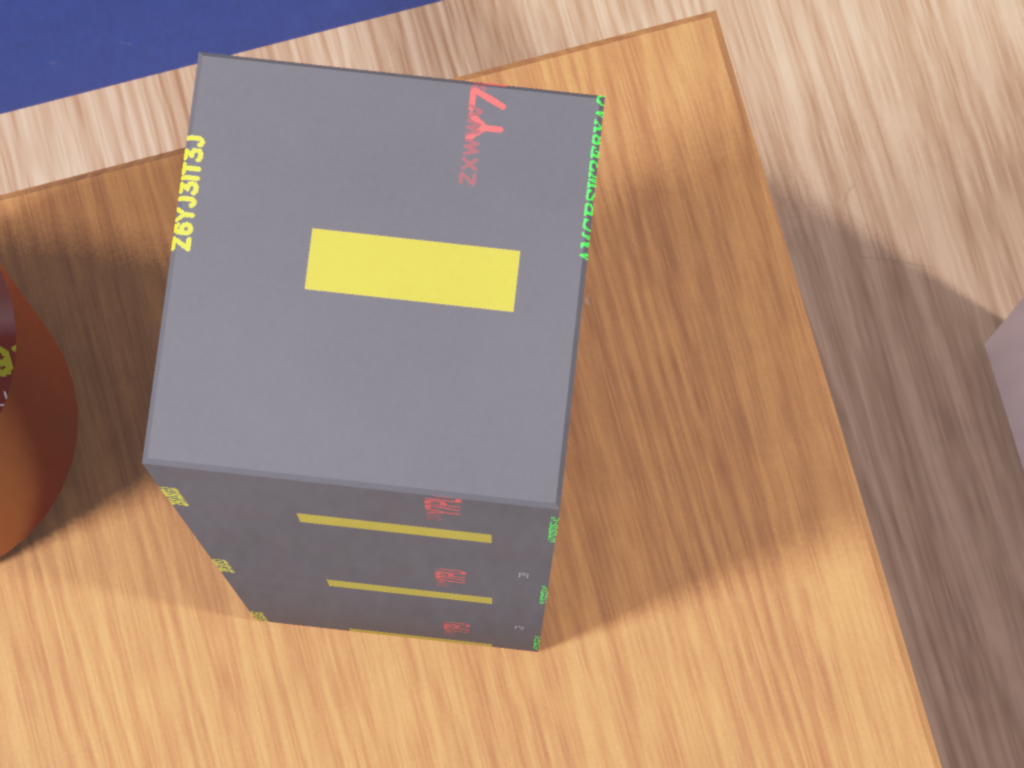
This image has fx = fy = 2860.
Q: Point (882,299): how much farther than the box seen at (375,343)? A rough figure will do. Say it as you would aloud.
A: nine hundred seven millimetres
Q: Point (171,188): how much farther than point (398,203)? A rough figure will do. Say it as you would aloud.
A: two hundred twenty-five millimetres
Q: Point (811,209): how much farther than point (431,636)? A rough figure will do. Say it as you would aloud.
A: seven hundred sixteen millimetres
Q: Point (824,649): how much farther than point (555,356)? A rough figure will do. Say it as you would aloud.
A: two hundred nine millimetres
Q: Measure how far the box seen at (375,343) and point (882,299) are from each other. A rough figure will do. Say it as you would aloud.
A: nine hundred twenty-nine millimetres
